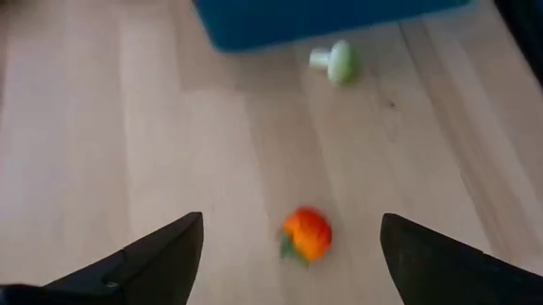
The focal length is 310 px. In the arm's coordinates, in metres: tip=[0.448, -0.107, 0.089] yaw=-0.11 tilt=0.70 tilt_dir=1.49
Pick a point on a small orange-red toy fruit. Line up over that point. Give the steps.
Small orange-red toy fruit: pixel (307, 233)
Spot straight below the gripper: (285, 254)
Offset right in the image ≈ 0.011 m
Offset up in the image ≈ 0.008 m
Image right, in the arm's axes = (cos(yaw), sin(yaw)) = (cos(-0.11), sin(-0.11)) = (0.994, -0.110)
Image up, in the arm's axes = (-sin(yaw), cos(yaw)) = (0.110, 0.994)
Move = offset right × image right + offset up × image up = 0.011 × (0.994, -0.110) + 0.008 × (0.110, 0.994) = (0.012, 0.007) m
New position = tip + move = (0.448, -0.107) + (0.012, 0.007) = (0.460, -0.100) m
Length of the move = √(0.012² + 0.007²) = 0.014 m
Lined up before moving (within 0.02 m)? 0.014 < 0.02, so yes
